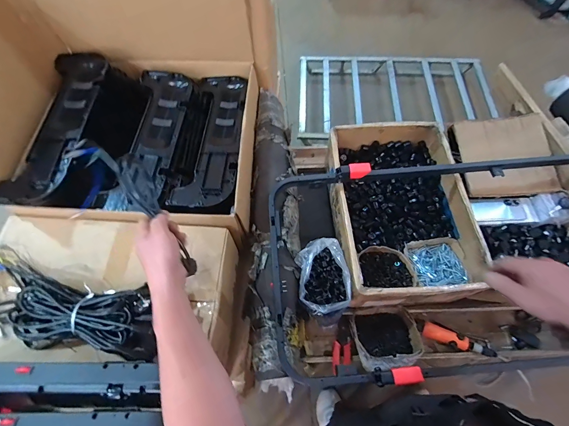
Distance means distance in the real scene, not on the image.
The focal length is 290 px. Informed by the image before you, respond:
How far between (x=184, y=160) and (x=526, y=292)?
78.9 cm

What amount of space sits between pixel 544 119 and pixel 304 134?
117.7 cm

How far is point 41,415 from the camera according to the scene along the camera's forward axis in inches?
17.55

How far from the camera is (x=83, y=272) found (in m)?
0.656

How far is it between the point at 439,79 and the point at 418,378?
2352 mm

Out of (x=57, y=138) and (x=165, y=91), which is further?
(x=165, y=91)

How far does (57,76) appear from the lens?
2.826ft

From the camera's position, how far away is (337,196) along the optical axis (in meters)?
0.839

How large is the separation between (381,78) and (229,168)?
202.9cm

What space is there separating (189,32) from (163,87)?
6.87 inches

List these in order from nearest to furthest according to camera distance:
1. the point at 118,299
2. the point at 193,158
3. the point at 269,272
the point at 118,299, the point at 269,272, the point at 193,158

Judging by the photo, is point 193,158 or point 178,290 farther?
point 193,158

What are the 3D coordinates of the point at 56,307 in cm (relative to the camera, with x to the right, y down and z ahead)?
(-44.7, 18.4, 56.9)

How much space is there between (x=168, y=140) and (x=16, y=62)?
1.357 ft

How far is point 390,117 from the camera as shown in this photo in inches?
80.26

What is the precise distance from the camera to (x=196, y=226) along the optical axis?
2.184 ft

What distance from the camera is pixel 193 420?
14.29 inches

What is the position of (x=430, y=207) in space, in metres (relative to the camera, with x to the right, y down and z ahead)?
(0.439, -0.018, 0.895)

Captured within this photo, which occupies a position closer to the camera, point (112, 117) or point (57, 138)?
point (57, 138)

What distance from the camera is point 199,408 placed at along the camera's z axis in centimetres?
37.1

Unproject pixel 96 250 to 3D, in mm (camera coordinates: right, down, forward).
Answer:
(-438, 86, 679)

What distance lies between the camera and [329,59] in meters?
2.174

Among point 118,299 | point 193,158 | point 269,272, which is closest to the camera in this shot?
point 118,299
